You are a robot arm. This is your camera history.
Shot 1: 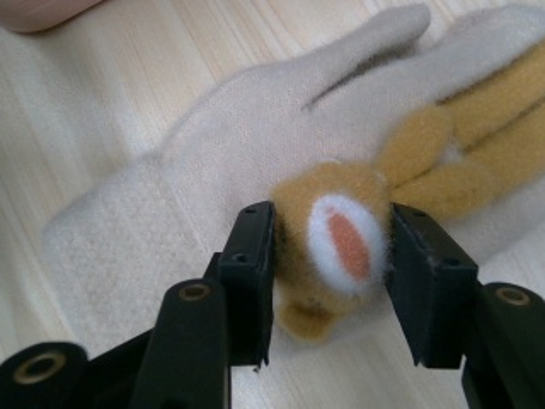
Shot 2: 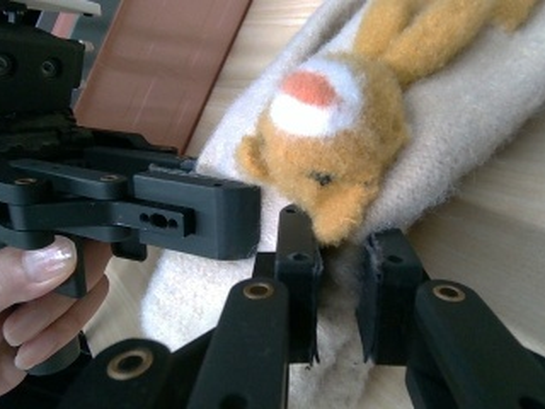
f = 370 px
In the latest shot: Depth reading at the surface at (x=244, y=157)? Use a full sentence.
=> The range from the camera to the surface at (x=244, y=157) is 11.9 cm.
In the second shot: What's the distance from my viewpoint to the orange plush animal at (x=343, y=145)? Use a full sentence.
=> The range from the camera to the orange plush animal at (x=343, y=145) is 8.9 cm.
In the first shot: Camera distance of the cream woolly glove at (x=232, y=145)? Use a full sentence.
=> Looking through the camera, the cream woolly glove at (x=232, y=145) is about 9.8 cm away.
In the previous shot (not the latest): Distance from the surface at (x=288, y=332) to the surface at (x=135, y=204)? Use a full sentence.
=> Between the surface at (x=135, y=204) and the surface at (x=288, y=332), the distance is 5.3 cm.
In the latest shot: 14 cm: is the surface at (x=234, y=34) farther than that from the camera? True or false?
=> True
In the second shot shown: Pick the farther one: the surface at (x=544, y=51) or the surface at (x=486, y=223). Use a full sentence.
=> Between the surface at (x=486, y=223) and the surface at (x=544, y=51), the one that lies farther from the camera is the surface at (x=486, y=223).
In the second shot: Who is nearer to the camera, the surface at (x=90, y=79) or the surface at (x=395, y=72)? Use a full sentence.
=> Out of the surface at (x=90, y=79) and the surface at (x=395, y=72), closest to the camera is the surface at (x=395, y=72).
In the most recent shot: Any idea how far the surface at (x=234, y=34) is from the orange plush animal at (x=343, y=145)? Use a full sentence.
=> distance from the surface at (x=234, y=34) to the orange plush animal at (x=343, y=145) is roughly 20.4 cm
